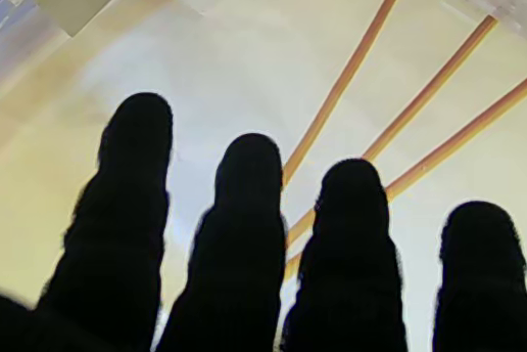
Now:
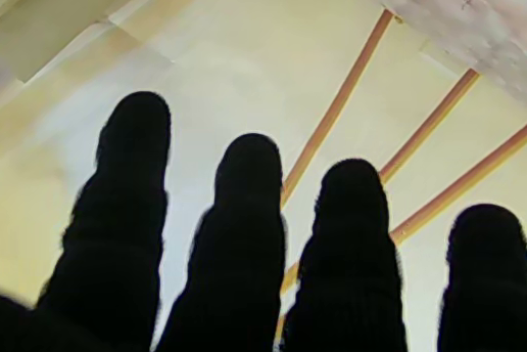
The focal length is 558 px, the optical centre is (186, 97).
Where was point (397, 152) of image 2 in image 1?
[418, 96]
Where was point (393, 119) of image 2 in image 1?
[413, 65]
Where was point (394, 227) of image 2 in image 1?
[413, 166]
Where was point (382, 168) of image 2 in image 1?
[404, 111]
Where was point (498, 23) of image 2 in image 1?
out of view
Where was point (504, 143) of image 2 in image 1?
[519, 85]
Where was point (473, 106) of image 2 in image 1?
[491, 51]
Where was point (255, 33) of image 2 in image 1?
out of view
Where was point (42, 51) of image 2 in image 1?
[87, 7]
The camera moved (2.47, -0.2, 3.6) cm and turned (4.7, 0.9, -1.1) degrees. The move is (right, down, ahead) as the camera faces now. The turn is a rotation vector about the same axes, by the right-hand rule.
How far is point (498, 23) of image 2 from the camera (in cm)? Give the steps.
Match in image 1: out of view, so can't triangulate
Depth: about 36.7 cm
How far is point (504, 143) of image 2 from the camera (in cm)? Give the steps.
Match in image 1: (519, 85)
Lens distortion: small
Without the rotation = (519, 85) rotated by (-4.7, -0.9, 1.1) degrees = (508, 137)
Parallax in y = 137 - 143 = -6 px, too small to triangulate
Depth: about 46.3 cm
